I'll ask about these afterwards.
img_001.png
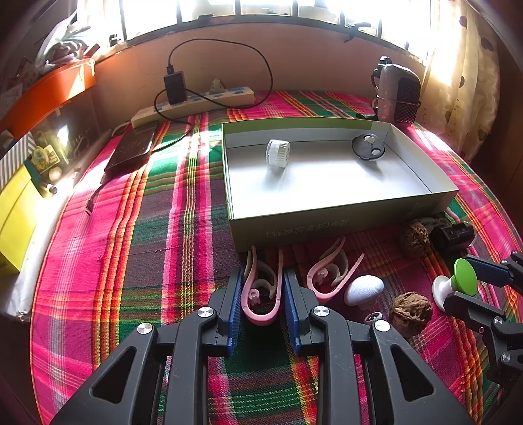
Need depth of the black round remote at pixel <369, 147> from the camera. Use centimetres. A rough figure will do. 20
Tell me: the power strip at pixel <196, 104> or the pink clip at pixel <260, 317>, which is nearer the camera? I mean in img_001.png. pink clip
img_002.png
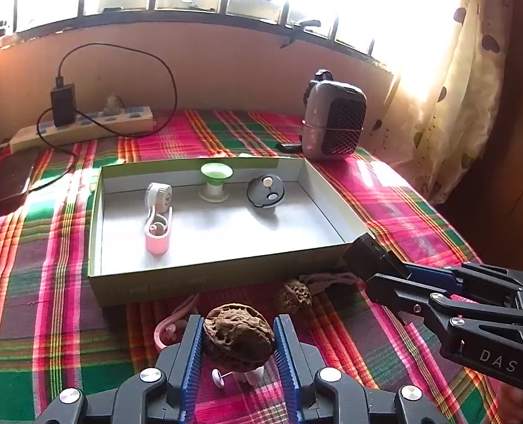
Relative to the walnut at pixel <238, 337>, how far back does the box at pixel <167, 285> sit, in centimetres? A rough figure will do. 8
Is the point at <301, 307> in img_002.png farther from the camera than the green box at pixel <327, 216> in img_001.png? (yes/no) yes
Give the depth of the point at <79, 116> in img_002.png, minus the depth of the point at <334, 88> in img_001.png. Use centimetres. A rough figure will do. -7
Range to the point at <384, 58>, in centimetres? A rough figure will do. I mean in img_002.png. 65
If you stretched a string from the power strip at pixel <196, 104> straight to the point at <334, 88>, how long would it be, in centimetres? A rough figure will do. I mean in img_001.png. 39
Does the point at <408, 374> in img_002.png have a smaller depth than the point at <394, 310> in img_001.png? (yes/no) no
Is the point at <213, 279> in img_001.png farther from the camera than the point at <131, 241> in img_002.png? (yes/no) no
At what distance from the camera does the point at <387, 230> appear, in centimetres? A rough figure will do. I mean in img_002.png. 32
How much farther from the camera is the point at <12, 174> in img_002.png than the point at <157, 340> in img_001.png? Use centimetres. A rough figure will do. 18
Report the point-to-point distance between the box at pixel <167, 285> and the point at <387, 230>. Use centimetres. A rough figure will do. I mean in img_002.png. 27
